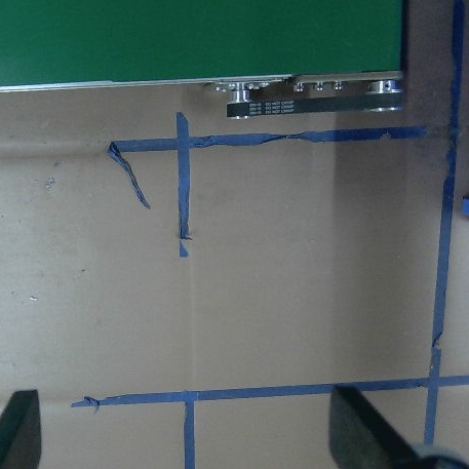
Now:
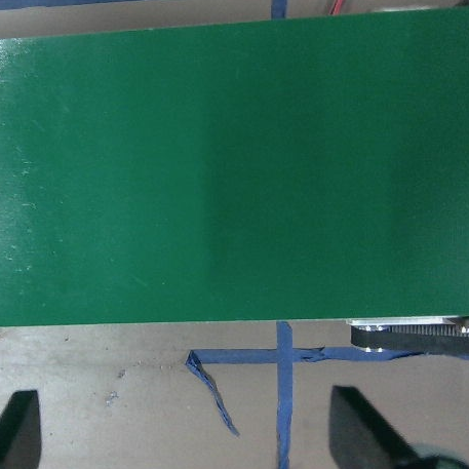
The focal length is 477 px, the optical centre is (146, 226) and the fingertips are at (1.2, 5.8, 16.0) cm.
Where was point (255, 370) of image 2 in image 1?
[161, 156]
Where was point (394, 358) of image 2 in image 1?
[264, 142]
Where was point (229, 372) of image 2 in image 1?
[141, 158]
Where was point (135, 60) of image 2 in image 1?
out of view
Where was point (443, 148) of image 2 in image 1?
out of view
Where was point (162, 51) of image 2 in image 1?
out of view
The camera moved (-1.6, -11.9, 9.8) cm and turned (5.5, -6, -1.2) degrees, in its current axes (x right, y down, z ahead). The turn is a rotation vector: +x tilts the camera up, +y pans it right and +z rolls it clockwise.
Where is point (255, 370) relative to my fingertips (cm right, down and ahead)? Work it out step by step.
Match in image 1: (161, 156)
Lens distortion: small
Without the rotation = (161, 156) rotated by (-5.5, 6, 1.2) degrees = (212, 203)
Parallax in y = 203 − 370 = -167 px
Pixels from centre = 203 − 226 = -23 px
Depth = (focal length × move down − pixels from centre × move ahead) / parallax = (477 × (-11.9) − (-23) × 9.8) / (-167) = (-5676.3 − (-225.4)) / (-167) = -5450.9 / (-167) = 32.6 cm
Right of the camera = (x − centre x) × depth / focal length = (255 − 146) × 32.6 / 477 = 7.4 cm
Down from the camera = (y − centre y) × depth / focal length = (370 − 226) × 32.6 / 477 = 9.8 cm
Offset = (right, down, depth) − fingertips = (7.4, 9.8, 32.6) − (1.2, 5.8, 16.0) = (6.2, 4.0, 16.6) cm
Would the fingertips close on that exact spot? no
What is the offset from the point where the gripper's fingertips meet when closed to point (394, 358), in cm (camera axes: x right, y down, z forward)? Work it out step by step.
Match in image 1: (264, 142)
Lens distortion: small
Without the rotation = (264, 142) rotated by (-5.5, 6, 1.2) degrees = (318, 190)
Parallax in y = 190 − 358 = -168 px
Pixels from centre = 190 − 226 = -36 px
Depth = (focal length × move down − pixels from centre × move ahead) / parallax = (477 × (-11.9) − (-36) × 9.8) / (-168) = (-5676.3 − (-352.8)) / (-168) = -5323.5 / (-168) = 31.7 cm
Right of the camera = (x − centre x) × depth / focal length = (394 − 146) × 31.7 / 477 = 16.5 cm
Down from the camera = (y − centre y) × depth / focal length = (358 − 226) × 31.7 / 477 = 8.8 cm
Offset = (right, down, depth) − fingertips = (16.5, 8.8, 31.7) − (1.2, 5.8, 16.0) = (15.3, 3.0, 15.7) cm
Would the fingertips close on that exact spot? no
